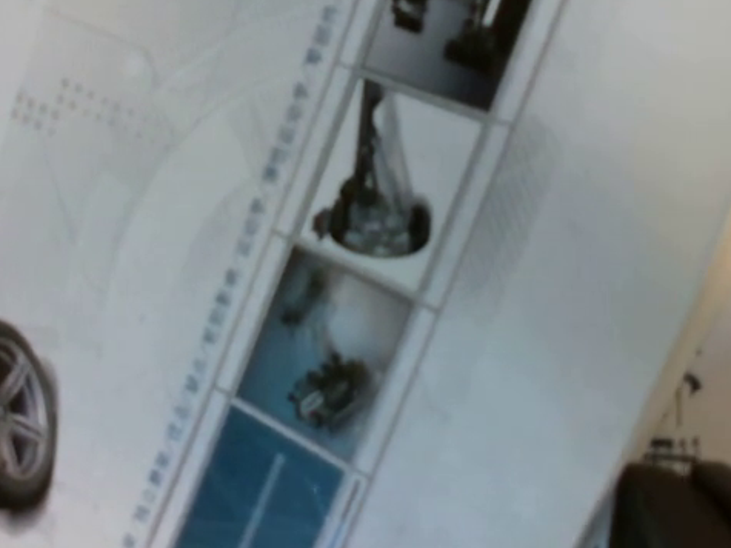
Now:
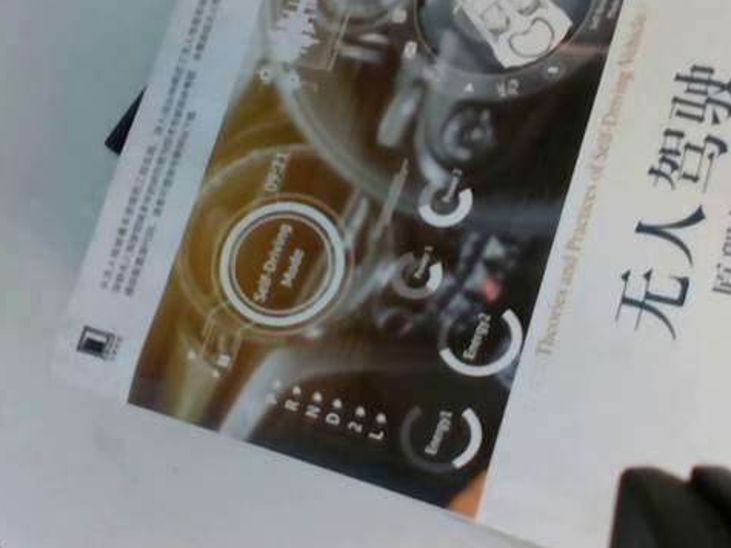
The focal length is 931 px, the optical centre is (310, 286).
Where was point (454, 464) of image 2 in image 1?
out of view
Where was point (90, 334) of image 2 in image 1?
out of view
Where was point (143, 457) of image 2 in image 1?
out of view
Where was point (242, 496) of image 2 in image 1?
out of view
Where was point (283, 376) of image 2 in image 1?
out of view
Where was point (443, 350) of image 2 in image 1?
out of view
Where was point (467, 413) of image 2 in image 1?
out of view
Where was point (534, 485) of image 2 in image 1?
out of view
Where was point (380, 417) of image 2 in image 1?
out of view
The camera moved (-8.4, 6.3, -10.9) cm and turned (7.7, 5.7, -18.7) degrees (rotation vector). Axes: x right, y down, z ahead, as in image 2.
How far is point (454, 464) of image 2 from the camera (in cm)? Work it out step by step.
Match in image 1: out of view, so can't triangulate
Estimated depth ≈ 24.1 cm
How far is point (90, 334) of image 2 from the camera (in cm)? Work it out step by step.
Match in image 1: out of view, so can't triangulate
Estimated depth ≈ 29.5 cm
